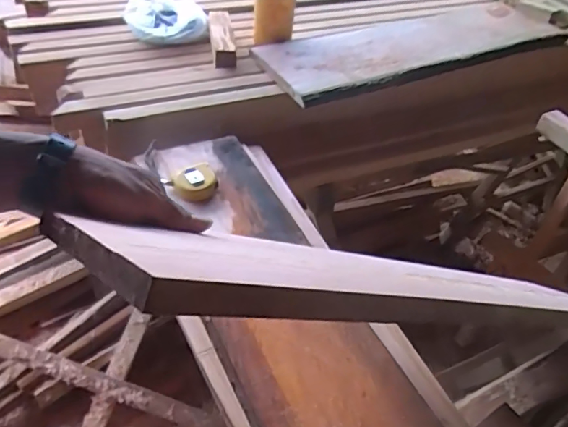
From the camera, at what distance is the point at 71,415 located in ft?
4.63

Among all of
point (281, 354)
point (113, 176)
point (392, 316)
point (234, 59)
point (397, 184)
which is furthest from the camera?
point (397, 184)

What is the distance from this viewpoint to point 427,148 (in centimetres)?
114.4

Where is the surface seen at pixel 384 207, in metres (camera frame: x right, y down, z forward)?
(0.332, -0.020, 1.649)

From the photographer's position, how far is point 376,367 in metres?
0.63

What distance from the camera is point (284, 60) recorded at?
109.7 centimetres

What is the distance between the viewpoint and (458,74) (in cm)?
117.4

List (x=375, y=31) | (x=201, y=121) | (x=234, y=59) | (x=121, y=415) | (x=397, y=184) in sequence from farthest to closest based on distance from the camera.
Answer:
(x=397, y=184)
(x=121, y=415)
(x=375, y=31)
(x=234, y=59)
(x=201, y=121)

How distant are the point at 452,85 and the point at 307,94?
0.39 meters

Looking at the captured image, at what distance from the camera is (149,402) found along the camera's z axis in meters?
1.31

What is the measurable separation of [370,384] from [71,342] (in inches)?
42.91

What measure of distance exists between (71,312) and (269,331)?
1.06 meters

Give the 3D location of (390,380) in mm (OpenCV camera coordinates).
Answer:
(133, 207, 619)

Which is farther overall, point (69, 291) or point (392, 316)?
point (69, 291)

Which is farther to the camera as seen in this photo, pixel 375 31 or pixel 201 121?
pixel 375 31

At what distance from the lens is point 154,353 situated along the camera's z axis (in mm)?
1513

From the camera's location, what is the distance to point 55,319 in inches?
58.40

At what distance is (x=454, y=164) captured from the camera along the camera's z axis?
1662 millimetres

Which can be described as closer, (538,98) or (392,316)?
(392,316)

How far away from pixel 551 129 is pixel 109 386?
1.27 m

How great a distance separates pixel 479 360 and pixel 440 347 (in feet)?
1.23

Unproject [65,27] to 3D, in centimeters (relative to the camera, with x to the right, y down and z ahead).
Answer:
(-50.9, -43.1, 115.7)

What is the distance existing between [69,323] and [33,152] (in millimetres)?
1202
